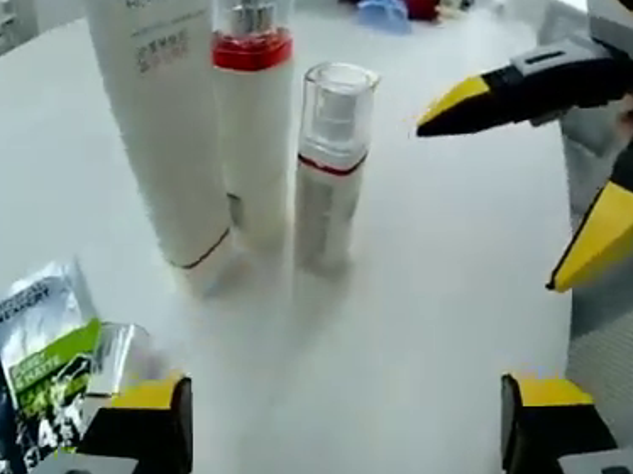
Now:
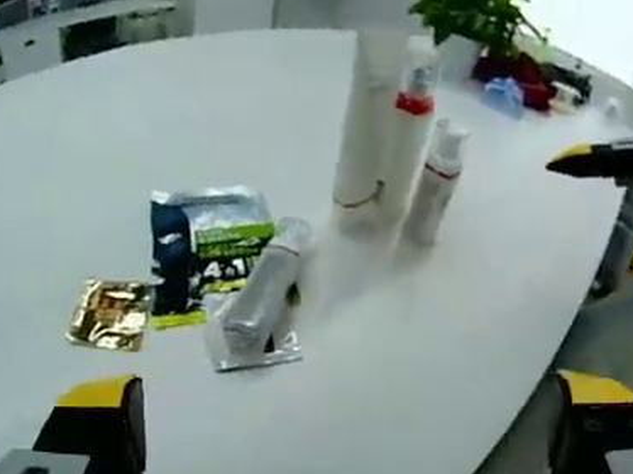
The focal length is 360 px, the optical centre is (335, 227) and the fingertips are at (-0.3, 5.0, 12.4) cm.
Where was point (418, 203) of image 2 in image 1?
[306, 214]
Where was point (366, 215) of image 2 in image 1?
[231, 254]
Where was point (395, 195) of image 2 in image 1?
[264, 208]
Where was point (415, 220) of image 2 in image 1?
[309, 247]
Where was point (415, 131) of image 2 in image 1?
[266, 98]
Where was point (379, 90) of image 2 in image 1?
[165, 47]
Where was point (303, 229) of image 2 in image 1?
[135, 338]
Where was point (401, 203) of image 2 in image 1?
[280, 217]
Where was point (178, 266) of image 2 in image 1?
[10, 437]
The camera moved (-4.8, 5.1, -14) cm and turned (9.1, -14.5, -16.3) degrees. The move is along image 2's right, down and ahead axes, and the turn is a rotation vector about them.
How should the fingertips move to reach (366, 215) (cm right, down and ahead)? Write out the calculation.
In image 1: (231, 254)
Lens distortion: small
Corrected for the turn = (231, 254) rotated by (-9.1, 14.5, 16.3) degrees = (312, 293)
Parallax in y = 293 - 215 = 78 px
Pixels from centre = 293 - 227 = 66 px
Depth = (focal length * move down - pixels from centre * move ahead) / parallax = (360 * 5.1 - 66 * (-14)) / 78 = (1836 - (-924)) / 78 = 2760 / 78 = 35.4 cm
Right of the camera = (x - centre x) * depth / focal length = (366 - 335) * 35.4 / 360 = 3.0 cm
Down from the camera = (y - centre y) * depth / focal length = (215 - 227) * 35.4 / 360 = -1.2 cm
From the fingertips = (right, down, depth) - fingertips = (3.0, -1.2, 35.4) - (-0.3, 5.0, 12.4) = (3.3, -6.2, 23.0) cm
Would the fingertips close on that exact spot? no
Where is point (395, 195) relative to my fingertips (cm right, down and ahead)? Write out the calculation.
In image 1: (264, 208)
Lens distortion: small
Corrected for the turn = (264, 208) rotated by (-9.1, 14.5, 16.3) degrees = (355, 259)
Parallax in y = 259 - 195 = 64 px
Pixels from centre = 259 - 227 = 32 px
Depth = (focal length * move down - pixels from centre * move ahead) / parallax = (360 * 5.1 - 32 * (-14)) / 64 = (1836 - (-448)) / 64 = 2284 / 64 = 35.7 cm
Right of the camera = (x - centre x) * depth / focal length = (395 - 335) * 35.7 / 360 = 6.0 cm
Down from the camera = (y - centre y) * depth / focal length = (195 - 227) * 35.7 / 360 = -3.2 cm
From the fingertips = (right, down, depth) - fingertips = (6.0, -3.2, 35.7) - (-0.3, 5.0, 12.4) = (6.3, -8.2, 23.3) cm
Would the fingertips close on that exact spot? no
